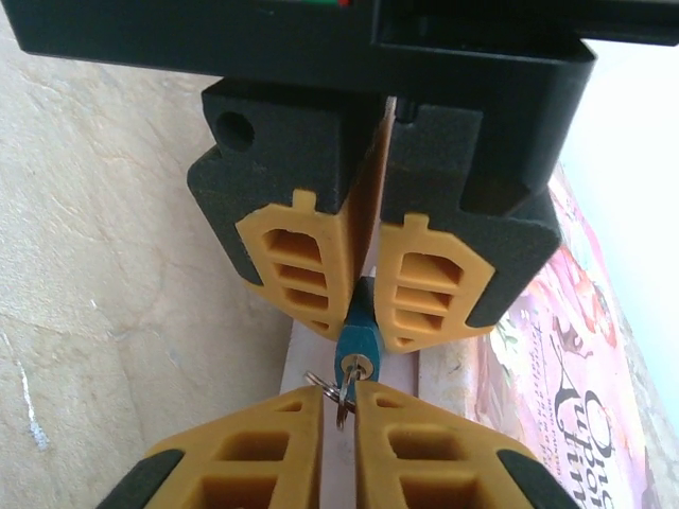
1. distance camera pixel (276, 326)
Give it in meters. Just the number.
0.197
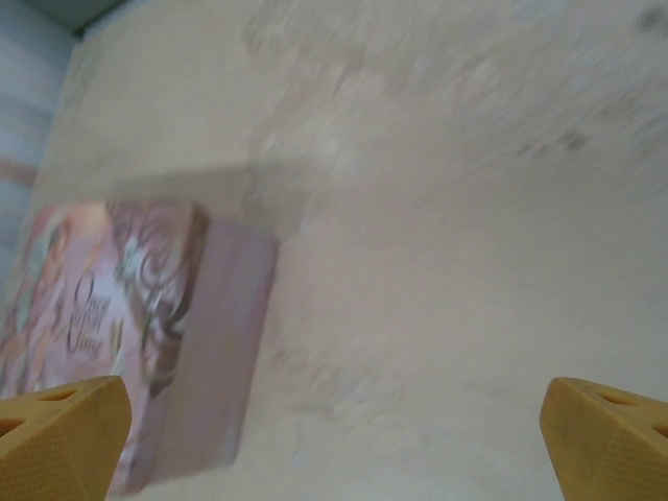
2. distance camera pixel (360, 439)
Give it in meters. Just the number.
0.245
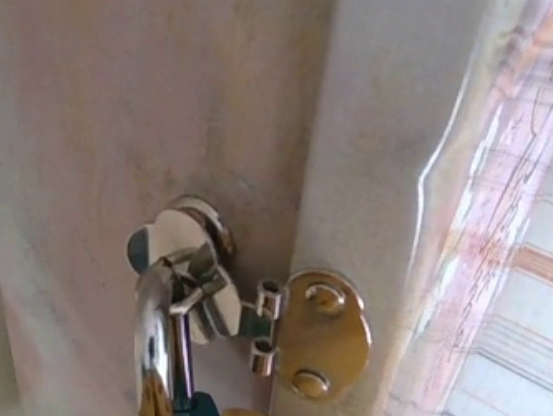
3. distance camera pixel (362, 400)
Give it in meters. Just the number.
0.086
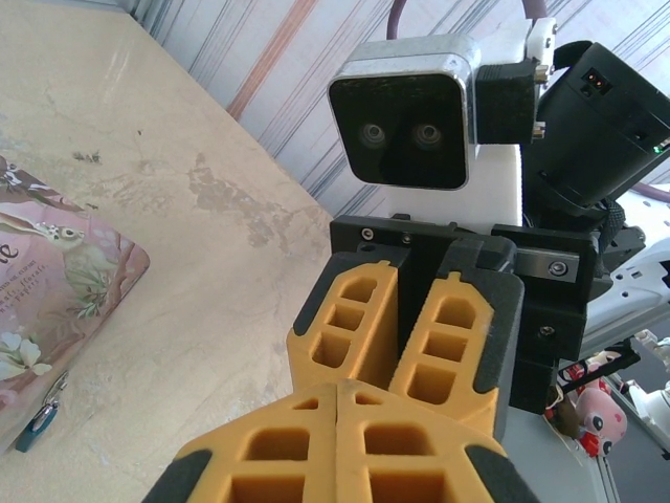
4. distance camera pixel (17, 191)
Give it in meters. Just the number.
0.289
